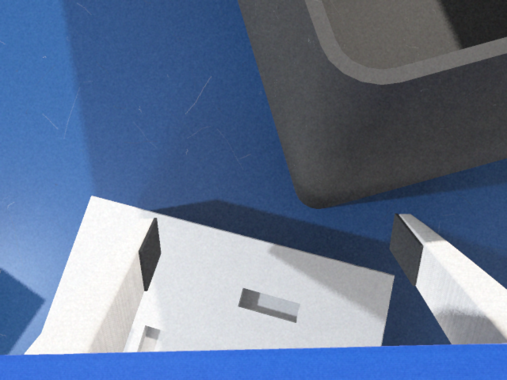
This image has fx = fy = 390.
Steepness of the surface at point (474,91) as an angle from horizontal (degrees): 90
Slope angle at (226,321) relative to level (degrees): 0
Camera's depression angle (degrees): 76
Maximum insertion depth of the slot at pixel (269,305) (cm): 0.7
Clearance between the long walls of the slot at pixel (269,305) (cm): 0.8
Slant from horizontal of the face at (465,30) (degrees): 0
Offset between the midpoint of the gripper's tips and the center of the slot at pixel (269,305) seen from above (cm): 2.7
